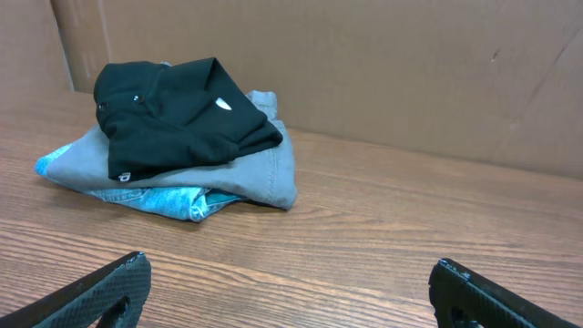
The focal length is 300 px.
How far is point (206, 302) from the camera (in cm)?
26.2
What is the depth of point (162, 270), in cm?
28.3
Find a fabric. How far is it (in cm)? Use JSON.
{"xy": [185, 194], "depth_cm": 32.3}
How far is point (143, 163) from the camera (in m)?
0.304
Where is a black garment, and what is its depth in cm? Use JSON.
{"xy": [170, 131], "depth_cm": 33.4}
